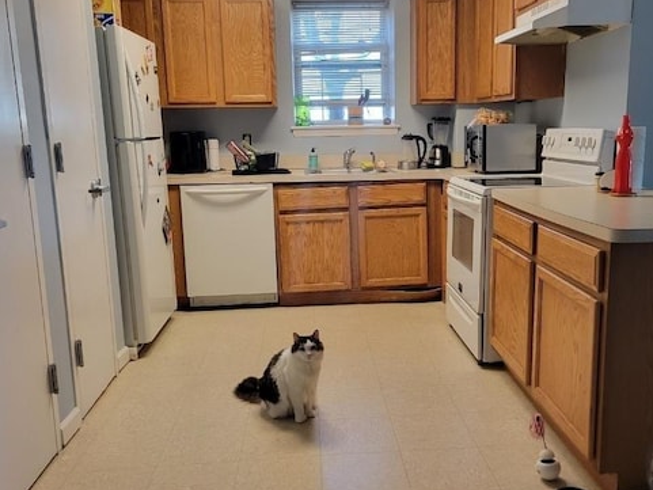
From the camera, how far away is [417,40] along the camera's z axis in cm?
414

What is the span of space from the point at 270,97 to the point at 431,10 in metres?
1.28

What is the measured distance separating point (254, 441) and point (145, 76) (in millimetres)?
2086

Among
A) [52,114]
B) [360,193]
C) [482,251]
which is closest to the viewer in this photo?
[52,114]

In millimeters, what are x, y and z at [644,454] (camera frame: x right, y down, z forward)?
(979, 644, 1766)

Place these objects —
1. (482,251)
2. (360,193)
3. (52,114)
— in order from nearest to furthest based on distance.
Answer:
(52,114) → (482,251) → (360,193)

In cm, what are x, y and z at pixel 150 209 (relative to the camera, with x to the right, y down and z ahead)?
(-98, -20, 334)

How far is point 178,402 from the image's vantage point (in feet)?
8.75

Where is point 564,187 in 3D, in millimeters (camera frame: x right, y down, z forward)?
(1092, -262, 2631)

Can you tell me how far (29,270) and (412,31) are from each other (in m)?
3.24

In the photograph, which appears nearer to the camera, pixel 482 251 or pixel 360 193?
pixel 482 251

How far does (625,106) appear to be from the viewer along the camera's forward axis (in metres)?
2.78

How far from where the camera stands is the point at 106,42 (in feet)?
9.54

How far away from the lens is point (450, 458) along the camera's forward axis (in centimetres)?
212

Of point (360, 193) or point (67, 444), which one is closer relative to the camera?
point (67, 444)

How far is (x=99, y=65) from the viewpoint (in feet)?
9.57

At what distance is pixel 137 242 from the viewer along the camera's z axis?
3171mm

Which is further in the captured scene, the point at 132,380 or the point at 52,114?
the point at 132,380

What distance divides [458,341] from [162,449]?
5.62ft

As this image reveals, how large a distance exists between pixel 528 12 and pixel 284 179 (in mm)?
1780

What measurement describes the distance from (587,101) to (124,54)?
2475 mm

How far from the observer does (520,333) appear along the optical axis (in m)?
2.43

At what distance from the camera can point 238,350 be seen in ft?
10.7
